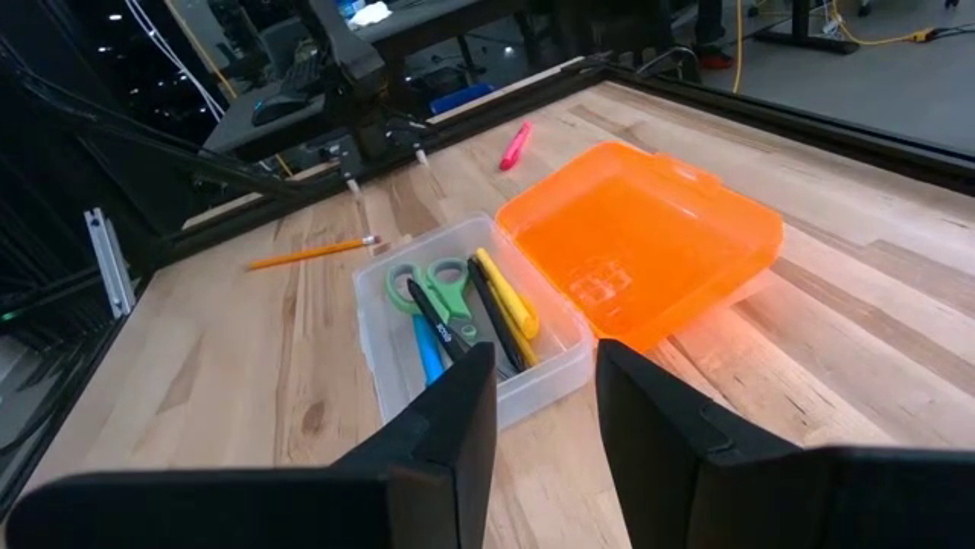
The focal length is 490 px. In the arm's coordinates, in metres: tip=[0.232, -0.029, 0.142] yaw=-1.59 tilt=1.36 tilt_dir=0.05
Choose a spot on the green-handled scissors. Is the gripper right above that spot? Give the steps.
Green-handled scissors: at (445, 290)
Spot straight below the gripper: below the image
Offset right in the image ≈ -0.100 m
Offset up in the image ≈ 0.243 m
Image right, in the arm's axes = (cos(yaw), sin(yaw)) = (cos(-1.59), sin(-1.59)) = (-0.019, -1.000)
Image up, in the arm's axes = (-sin(yaw), cos(yaw)) = (1.000, -0.019)
Move = offset right × image right + offset up × image up = -0.100 × (-0.019, -1.000) + 0.243 × (1.000, -0.019) = (0.245, 0.095) m
New position = tip + move = (0.232, -0.029) + (0.245, 0.095) = (0.477, 0.066) m
Distance to move = √(0.245² + 0.095²) = 0.263 m
Lined up (within 0.02 m)? 0.263 ≥ 0.02, so no
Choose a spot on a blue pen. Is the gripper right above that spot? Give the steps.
Blue pen: at (428, 348)
Spot straight below the gripper: below the image
Offset right in the image ≈ -0.108 m
Offset up in the image ≈ 0.181 m
Image right, in the arm's axes = (cos(yaw), sin(yaw)) = (cos(-1.59), sin(-1.59)) = (-0.019, -1.000)
Image up, in the arm's axes = (-sin(yaw), cos(yaw)) = (1.000, -0.019)
Move = offset right × image right + offset up × image up = -0.108 × (-0.019, -1.000) + 0.181 × (1.000, -0.019) = (0.183, 0.105) m
New position = tip + move = (0.232, -0.029) + (0.183, 0.105) = (0.415, 0.076) m
Distance to move = √(0.183² + 0.105²) = 0.211 m
Lined up (within 0.02 m)? 0.211 ≥ 0.02, so no
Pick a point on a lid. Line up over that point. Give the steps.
Lid: at (648, 241)
Spot straight below the gripper: below the image
Offset right in the image ≈ 0.064 m
Offset up in the image ≈ 0.256 m
Image right, in the arm's axes = (cos(yaw), sin(yaw)) = (cos(-1.59), sin(-1.59)) = (-0.019, -1.000)
Image up, in the arm's axes = (-sin(yaw), cos(yaw)) = (1.000, -0.019)
Move = offset right × image right + offset up × image up = 0.064 × (-0.019, -1.000) + 0.256 × (1.000, -0.019) = (0.255, -0.069) m
New position = tip + move = (0.232, -0.029) + (0.255, -0.069) = (0.487, -0.098) m
Distance to move = √(0.255² + (-0.069)²) = 0.264 m
Lined up before moving (within 0.02 m)? 0.264 ≥ 0.02, so no
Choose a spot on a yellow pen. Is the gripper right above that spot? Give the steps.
Yellow pen: at (523, 314)
Spot straight below the gripper: below the image
Offset right in the image ≈ -0.039 m
Offset up in the image ≈ 0.194 m
Image right, in the arm's axes = (cos(yaw), sin(yaw)) = (cos(-1.59), sin(-1.59)) = (-0.019, -1.000)
Image up, in the arm's axes = (-sin(yaw), cos(yaw)) = (1.000, -0.019)
Move = offset right × image right + offset up × image up = -0.039 × (-0.019, -1.000) + 0.194 × (1.000, -0.019) = (0.195, 0.035) m
New position = tip + move = (0.232, -0.029) + (0.195, 0.035) = (0.427, 0.006) m
Distance to move = √(0.195² + 0.035²) = 0.198 m
Lined up (within 0.02 m)? 0.198 ≥ 0.02, so no
